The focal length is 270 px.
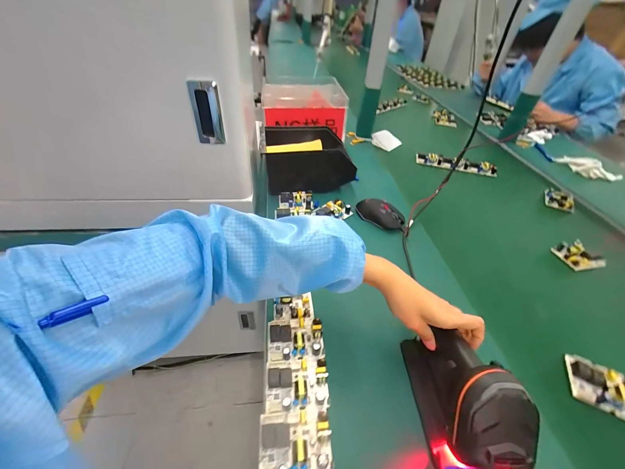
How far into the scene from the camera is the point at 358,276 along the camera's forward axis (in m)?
0.332

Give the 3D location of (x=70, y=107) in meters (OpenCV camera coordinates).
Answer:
(-0.421, -0.222, 0.477)

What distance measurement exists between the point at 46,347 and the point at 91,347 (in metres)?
0.043

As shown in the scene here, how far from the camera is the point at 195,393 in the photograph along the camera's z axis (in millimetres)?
1028

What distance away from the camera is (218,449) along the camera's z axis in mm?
899

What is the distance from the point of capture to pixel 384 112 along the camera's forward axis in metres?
1.252

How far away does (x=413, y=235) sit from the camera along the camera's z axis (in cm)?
60.3

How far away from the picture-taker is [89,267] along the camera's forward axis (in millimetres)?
238

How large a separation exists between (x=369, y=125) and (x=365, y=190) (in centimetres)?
33.8

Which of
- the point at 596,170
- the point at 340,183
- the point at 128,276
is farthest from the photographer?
the point at 596,170

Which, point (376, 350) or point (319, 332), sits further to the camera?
point (376, 350)

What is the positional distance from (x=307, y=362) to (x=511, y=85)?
1881mm

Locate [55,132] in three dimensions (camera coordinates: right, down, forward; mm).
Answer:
(-467, -185, 497)

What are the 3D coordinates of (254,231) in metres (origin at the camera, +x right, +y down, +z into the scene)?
(-0.072, -0.003, 0.336)

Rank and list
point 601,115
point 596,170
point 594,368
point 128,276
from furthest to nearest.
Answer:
1. point 601,115
2. point 596,170
3. point 594,368
4. point 128,276

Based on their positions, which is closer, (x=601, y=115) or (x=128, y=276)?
(x=128, y=276)

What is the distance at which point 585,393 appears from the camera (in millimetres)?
373

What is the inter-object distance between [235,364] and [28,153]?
927 mm

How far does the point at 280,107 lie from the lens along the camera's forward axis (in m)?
0.796

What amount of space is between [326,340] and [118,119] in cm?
53.7

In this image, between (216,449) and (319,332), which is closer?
(319,332)

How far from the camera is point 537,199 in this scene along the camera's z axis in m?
0.789

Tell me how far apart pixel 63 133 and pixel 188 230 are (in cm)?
40.3
